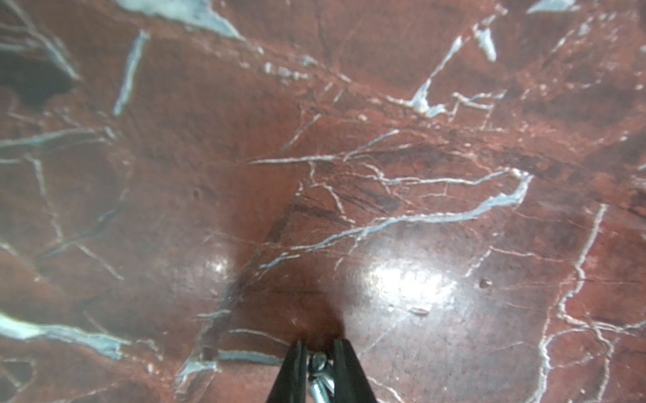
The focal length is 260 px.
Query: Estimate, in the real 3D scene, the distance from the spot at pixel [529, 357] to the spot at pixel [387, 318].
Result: 66 mm.
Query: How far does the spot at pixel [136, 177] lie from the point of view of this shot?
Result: 74 mm.
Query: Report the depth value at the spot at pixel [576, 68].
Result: 77 mm.
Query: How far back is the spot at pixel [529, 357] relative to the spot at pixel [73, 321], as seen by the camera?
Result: 22 mm.
